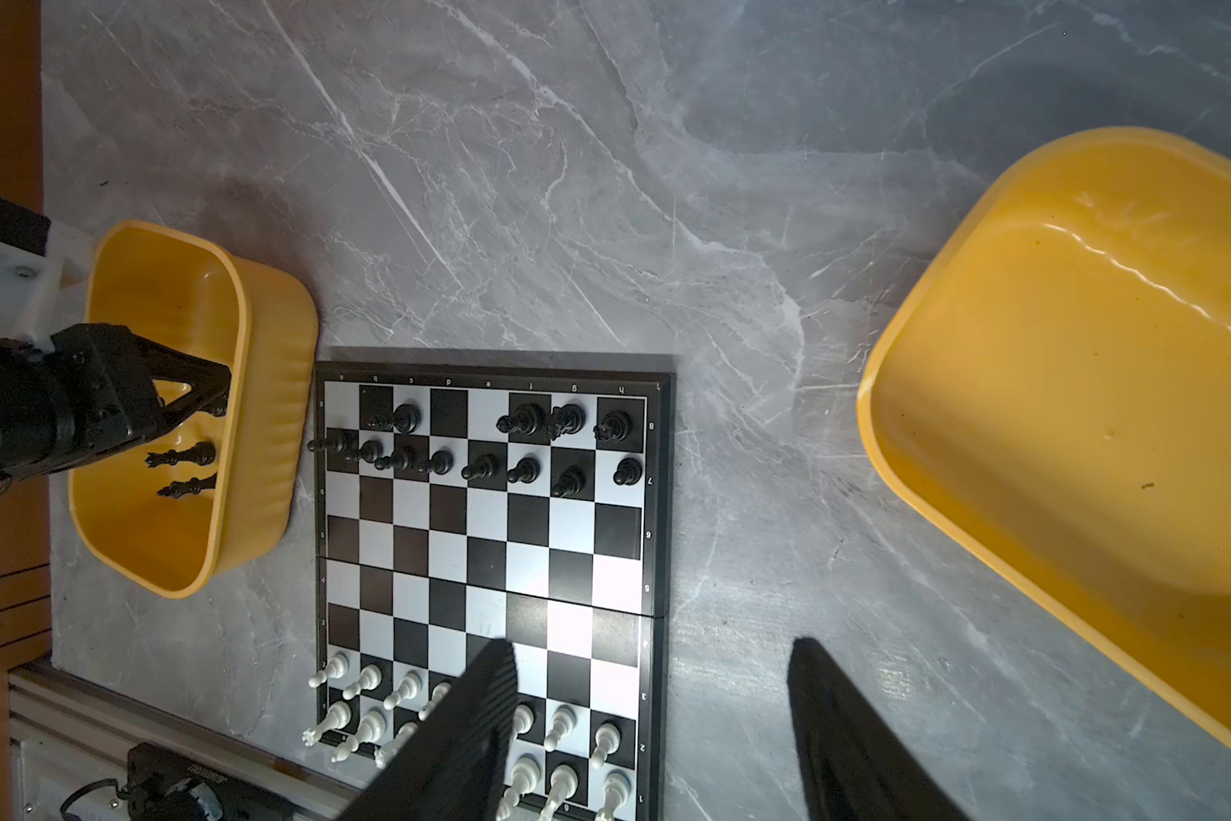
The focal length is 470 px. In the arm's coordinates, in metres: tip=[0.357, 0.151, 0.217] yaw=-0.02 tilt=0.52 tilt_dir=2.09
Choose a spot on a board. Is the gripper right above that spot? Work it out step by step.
Board: at (451, 562)
Going straight down, the gripper lands at: (741, 473)
Gap right in the picture ≈ -0.201 m
Gap up in the picture ≈ -0.065 m
Picture right, in the arm's axes = (cos(yaw), sin(yaw)) = (cos(-0.02), sin(-0.02)) = (1.000, -0.020)
Picture up, in the arm's axes = (-sin(yaw), cos(yaw)) = (0.020, 1.000)
Move = gap right × picture right + gap up × picture up = -0.201 × (1.000, -0.020) + (-0.065) × (0.020, 1.000) = (-0.202, -0.061) m
Target = tip + move = (0.357, 0.151) + (-0.202, -0.061) = (0.155, 0.090) m
Length of the move = √((-0.202)² + (-0.061)²) = 0.211 m
Lined up (within 0.02 m)? 0.211 ≥ 0.02, so no
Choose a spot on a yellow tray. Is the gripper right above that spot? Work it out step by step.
Yellow tray: at (1094, 401)
Going straight down, the gripper lands at: (741, 473)
Gap right in the picture ≈ 0.177 m
Gap up in the picture ≈ 0.043 m
Picture right, in the arm's axes = (cos(yaw), sin(yaw)) = (cos(-0.02), sin(-0.02)) = (1.000, -0.020)
Picture up, in the arm's axes = (-sin(yaw), cos(yaw)) = (0.020, 1.000)
Move = gap right × picture right + gap up × picture up = 0.177 × (1.000, -0.020) + 0.043 × (0.020, 1.000) = (0.178, 0.039) m
Target = tip + move = (0.357, 0.151) + (0.178, 0.039) = (0.535, 0.190) m
Length of the move = √(0.178² + 0.039²) = 0.182 m
Lined up (within 0.02 m)? 0.182 ≥ 0.02, so no
